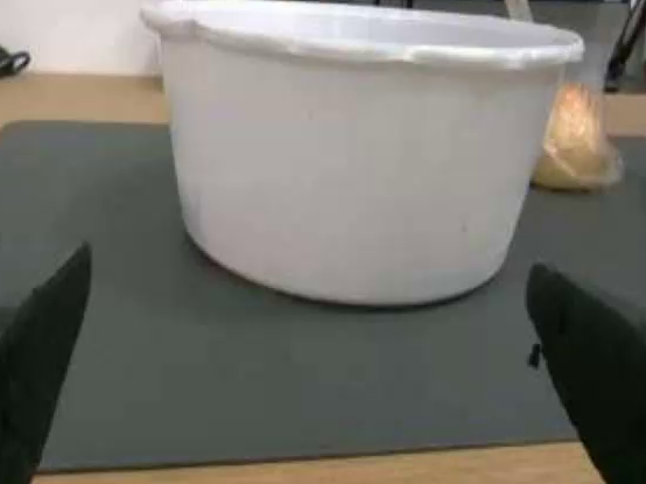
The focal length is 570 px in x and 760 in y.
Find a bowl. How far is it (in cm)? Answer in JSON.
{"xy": [356, 152], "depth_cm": 24.4}
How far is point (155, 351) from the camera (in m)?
0.244
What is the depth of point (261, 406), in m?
0.220
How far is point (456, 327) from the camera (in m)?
0.271
